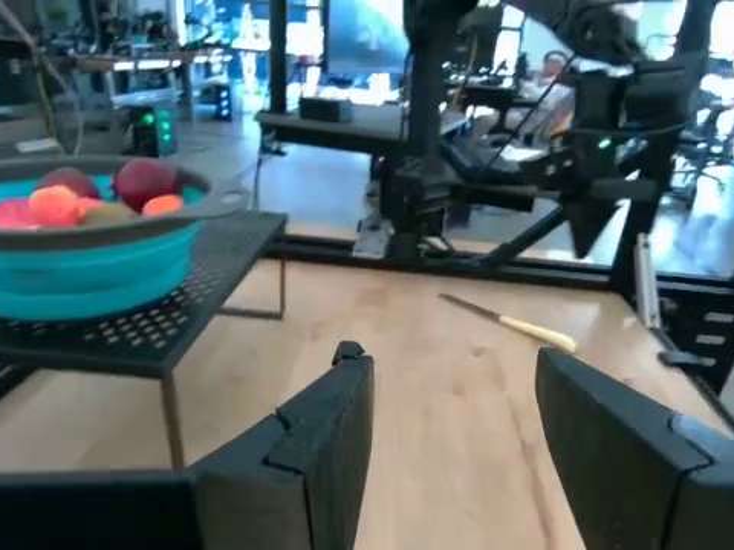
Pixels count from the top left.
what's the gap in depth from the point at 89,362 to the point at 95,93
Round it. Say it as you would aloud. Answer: fourteen feet
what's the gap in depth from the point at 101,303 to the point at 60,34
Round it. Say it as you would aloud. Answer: twelve feet
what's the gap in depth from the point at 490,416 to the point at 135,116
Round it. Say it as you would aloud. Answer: fourteen feet
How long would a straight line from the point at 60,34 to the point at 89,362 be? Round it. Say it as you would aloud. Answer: sixteen feet
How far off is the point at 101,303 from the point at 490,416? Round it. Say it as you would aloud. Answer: one foot
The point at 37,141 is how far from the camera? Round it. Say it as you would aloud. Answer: fourteen feet
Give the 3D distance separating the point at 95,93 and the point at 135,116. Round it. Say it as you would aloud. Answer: one foot
